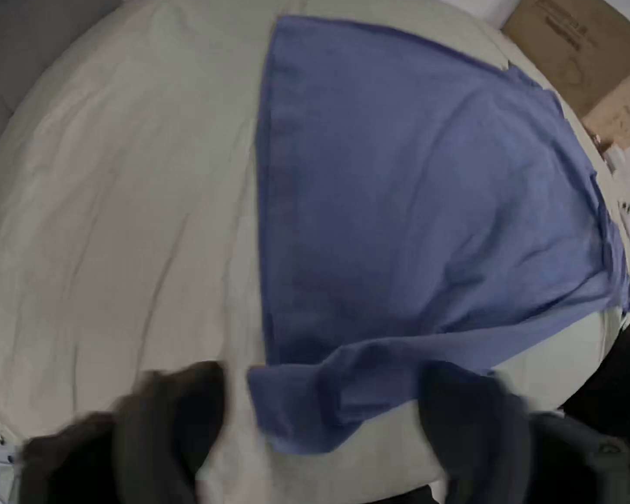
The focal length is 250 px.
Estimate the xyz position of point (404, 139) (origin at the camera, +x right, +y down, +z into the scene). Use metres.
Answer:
(0.076, -0.097, 0.189)

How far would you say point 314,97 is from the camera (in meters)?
0.193

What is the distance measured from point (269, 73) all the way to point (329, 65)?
0.066 meters

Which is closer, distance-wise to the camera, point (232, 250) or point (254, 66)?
point (232, 250)

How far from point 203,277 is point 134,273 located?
0.162 feet

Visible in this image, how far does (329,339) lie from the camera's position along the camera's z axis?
0.135 metres

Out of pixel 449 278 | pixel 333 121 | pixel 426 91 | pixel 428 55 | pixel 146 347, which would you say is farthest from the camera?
pixel 428 55

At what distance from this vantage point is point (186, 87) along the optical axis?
0.605 ft

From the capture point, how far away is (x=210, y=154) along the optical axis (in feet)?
0.530

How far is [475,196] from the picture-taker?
0.587 ft

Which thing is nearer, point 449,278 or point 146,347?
point 146,347

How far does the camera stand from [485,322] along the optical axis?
14.4cm

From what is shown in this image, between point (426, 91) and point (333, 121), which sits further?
point (426, 91)

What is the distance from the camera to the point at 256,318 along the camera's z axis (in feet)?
0.442

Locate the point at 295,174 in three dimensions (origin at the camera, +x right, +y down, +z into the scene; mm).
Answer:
(-14, -54, 165)

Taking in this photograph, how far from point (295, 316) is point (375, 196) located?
9.7 cm

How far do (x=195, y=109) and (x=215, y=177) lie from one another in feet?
0.269

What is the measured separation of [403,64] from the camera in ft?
0.782

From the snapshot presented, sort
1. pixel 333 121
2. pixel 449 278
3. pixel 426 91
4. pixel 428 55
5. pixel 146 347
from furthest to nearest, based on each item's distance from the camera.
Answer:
pixel 428 55
pixel 426 91
pixel 333 121
pixel 449 278
pixel 146 347

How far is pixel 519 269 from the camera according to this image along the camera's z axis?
0.524 ft

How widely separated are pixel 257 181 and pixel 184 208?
0.052 meters

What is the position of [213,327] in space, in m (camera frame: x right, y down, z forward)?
(-0.058, 0.042, 0.129)

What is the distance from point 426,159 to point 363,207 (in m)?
0.080
